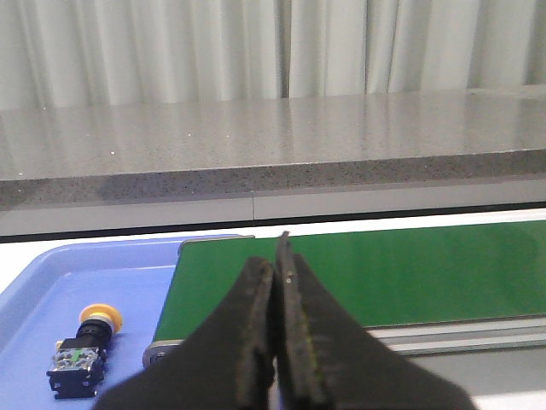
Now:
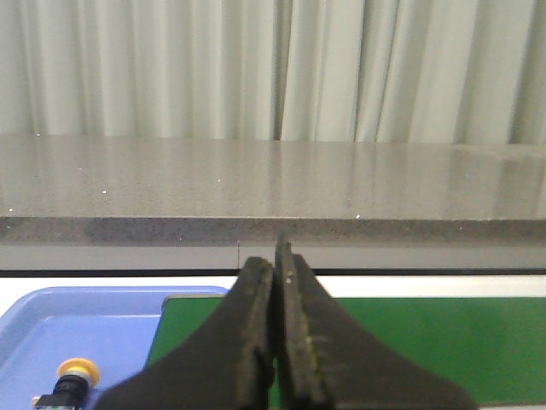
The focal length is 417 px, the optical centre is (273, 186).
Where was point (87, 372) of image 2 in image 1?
[109, 317]
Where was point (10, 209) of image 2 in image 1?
[20, 173]
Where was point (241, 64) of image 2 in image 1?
[243, 20]
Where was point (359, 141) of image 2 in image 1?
[370, 93]
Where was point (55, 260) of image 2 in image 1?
[70, 221]
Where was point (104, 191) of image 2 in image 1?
[112, 152]
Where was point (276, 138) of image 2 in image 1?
[284, 96]
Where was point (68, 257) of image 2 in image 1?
[83, 217]
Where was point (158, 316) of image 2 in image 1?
[173, 266]
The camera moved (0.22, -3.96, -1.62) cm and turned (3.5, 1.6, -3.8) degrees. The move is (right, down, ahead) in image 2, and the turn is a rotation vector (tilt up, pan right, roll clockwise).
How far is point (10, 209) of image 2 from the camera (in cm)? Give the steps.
In image 1: (20, 173)
Lens distortion: small
With the camera's turn undone = (20, 173) rotated by (-3.5, -1.6, 3.8) degrees = (5, 181)
Disparity in y = 181 - 209 = -28 px
Pixels from centre = 181 - 186 = -5 px
Depth = (focal length × move down - pixels from centre × move ahead) / disparity = (417 × (-3.96) - (-5) × (-1.62)) / (-28) = (-1651.32 - 8.1) / (-28) = -1659.42 / (-28) = 59.3 cm
